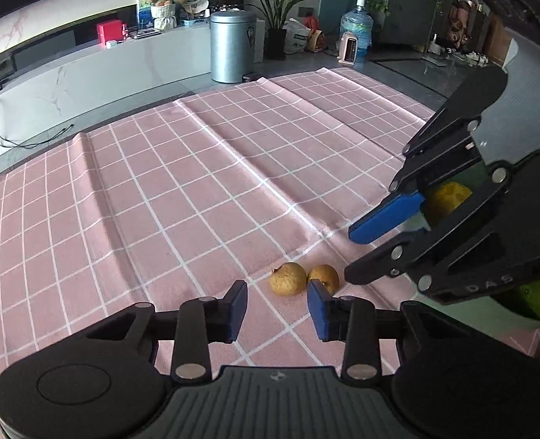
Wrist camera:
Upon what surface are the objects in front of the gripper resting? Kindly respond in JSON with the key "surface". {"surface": "pink checked tablecloth"}
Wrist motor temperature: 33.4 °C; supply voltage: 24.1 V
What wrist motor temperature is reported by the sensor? 33.4 °C
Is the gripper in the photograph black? Yes, it is black.
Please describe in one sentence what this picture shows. A black robotic gripper is positioned close to two small, round, brownish-yellow objects, with part of a green bowl visible at the right.
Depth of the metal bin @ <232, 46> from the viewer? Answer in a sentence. From the look of it, the metal bin @ <232, 46> is 131.7 cm from the camera.
